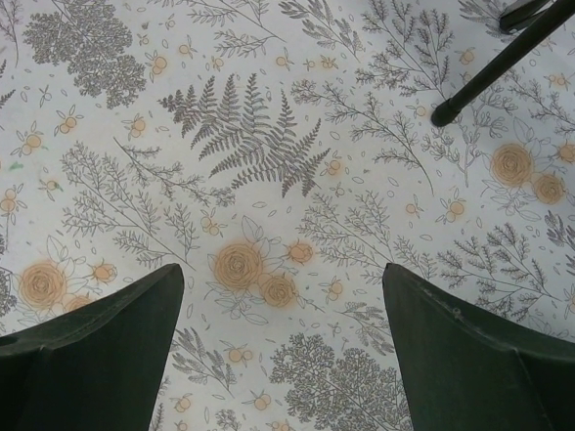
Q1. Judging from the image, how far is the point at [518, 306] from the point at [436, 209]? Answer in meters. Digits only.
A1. 0.115

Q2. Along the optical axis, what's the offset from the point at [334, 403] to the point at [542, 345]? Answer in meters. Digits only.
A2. -0.259

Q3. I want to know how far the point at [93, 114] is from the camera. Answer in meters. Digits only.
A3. 0.342

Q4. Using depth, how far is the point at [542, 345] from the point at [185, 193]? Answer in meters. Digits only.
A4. 0.305

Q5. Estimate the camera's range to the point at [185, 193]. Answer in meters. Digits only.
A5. 0.341

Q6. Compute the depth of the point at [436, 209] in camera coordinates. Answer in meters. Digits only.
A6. 0.347

